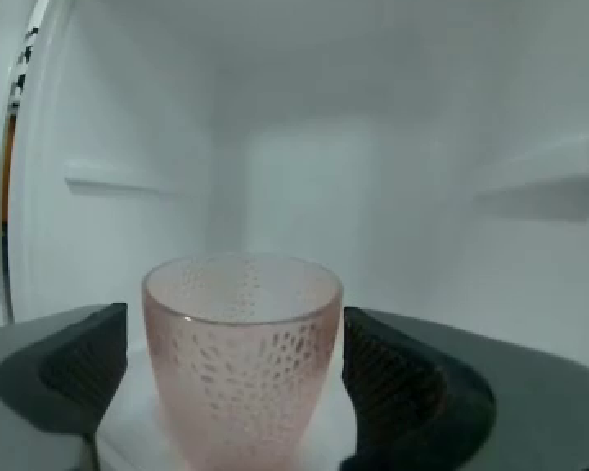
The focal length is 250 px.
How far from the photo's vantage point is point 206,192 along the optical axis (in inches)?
8.97

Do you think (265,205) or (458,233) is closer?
(458,233)

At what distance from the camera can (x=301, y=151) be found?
0.198 meters

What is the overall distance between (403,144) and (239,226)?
0.502 feet

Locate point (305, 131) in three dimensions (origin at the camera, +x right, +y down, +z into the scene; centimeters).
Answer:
(1.1, -8.5, 19.5)

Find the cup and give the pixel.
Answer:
[241,380]

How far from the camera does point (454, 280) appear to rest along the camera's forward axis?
0.174 meters

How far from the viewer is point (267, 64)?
0.193 meters

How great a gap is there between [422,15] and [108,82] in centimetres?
23.8

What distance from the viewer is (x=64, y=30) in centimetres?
7.4

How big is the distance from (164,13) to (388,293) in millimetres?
283

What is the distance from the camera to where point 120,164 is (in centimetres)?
13.9

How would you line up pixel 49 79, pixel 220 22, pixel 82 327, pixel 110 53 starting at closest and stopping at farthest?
pixel 82 327, pixel 49 79, pixel 110 53, pixel 220 22

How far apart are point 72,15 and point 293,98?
0.182 metres

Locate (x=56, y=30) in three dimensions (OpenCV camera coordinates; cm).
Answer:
(-13.8, -11.9, 7.0)

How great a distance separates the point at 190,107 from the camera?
191 millimetres

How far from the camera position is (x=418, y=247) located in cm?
18.1

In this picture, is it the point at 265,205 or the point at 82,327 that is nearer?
the point at 82,327
